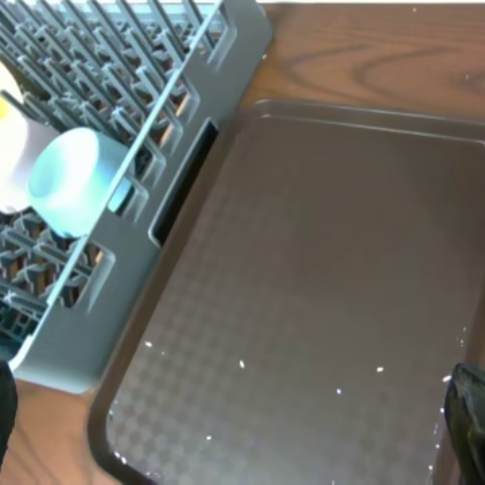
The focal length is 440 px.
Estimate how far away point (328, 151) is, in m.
0.44
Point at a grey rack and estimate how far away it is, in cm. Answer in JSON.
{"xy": [57, 290], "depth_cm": 37.2}
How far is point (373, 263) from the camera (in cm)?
37.9
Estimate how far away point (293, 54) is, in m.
0.52
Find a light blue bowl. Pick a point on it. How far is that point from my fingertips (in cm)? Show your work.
Where the fingertips would meet: at (224, 401), depth ≈ 9.5 cm
Light blue bowl: at (77, 166), depth ≈ 41.7 cm
Ahead = object depth - fingertip depth = 41.7 - 9.5 = 32.2 cm
Right of the fingertips ≈ -14.1 cm
Down from the fingertips ≈ -10.6 cm
Straight-line distance = sqrt(ahead^2 + right^2 + down^2) = sqrt(32.2^2 + (-14.1)^2 + (-10.6)^2) = 36.7 cm
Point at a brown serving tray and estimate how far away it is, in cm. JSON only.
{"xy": [326, 291], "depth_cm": 38.5}
